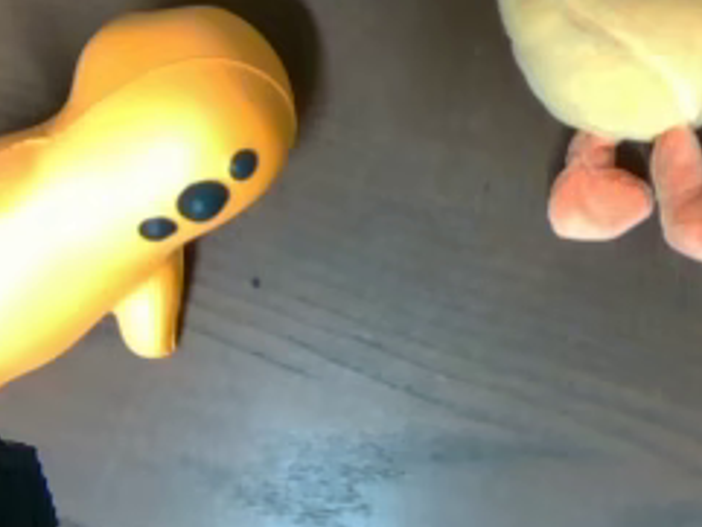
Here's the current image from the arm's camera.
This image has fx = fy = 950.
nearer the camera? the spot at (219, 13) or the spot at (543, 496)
The spot at (219, 13)
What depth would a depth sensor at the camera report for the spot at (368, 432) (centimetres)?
31.6 cm
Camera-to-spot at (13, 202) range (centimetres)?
25.5 cm
